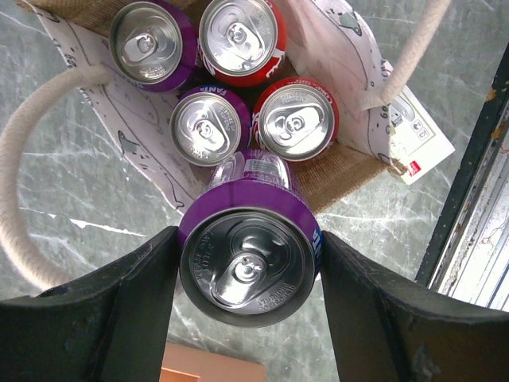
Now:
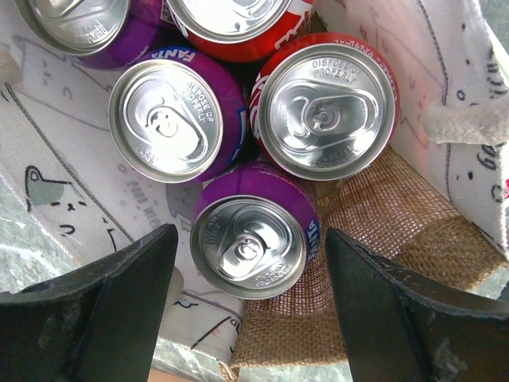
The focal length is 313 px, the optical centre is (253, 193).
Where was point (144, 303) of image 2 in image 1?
on the gripper
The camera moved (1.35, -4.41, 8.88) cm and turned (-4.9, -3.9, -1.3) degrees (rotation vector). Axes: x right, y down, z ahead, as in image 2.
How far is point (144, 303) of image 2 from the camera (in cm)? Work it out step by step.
Match in image 1: it moves with the camera, so can't triangulate
Depth by eye ≈ 10.6 cm
